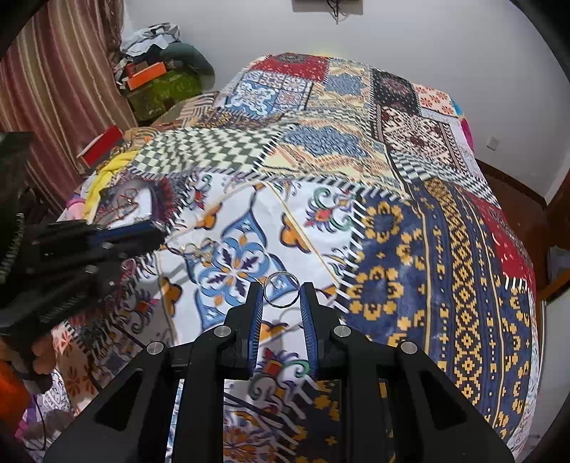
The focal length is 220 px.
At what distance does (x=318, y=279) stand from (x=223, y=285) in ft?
0.274

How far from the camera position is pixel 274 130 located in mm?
296

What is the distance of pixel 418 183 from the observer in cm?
23.6

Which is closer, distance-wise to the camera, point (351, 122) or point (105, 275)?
point (105, 275)

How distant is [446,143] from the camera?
376 mm

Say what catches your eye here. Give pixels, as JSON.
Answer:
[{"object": "plain silver ring", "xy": [281, 288]}]

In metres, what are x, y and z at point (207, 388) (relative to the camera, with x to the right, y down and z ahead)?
(-0.021, 0.045, 0.051)

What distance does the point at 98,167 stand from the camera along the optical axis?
0.686 m

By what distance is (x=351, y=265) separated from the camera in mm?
173

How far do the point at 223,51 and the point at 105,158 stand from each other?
109.6 cm

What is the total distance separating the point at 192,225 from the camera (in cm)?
22.8

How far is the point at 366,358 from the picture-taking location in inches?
2.38

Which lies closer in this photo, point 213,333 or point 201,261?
point 213,333

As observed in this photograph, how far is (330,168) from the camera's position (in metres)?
0.229

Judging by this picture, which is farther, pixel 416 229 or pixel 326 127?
pixel 326 127

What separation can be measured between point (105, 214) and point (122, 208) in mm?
27

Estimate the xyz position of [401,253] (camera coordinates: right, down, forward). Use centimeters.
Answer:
(9.4, 1.4, 14.9)

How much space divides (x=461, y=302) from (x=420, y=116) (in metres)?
0.548
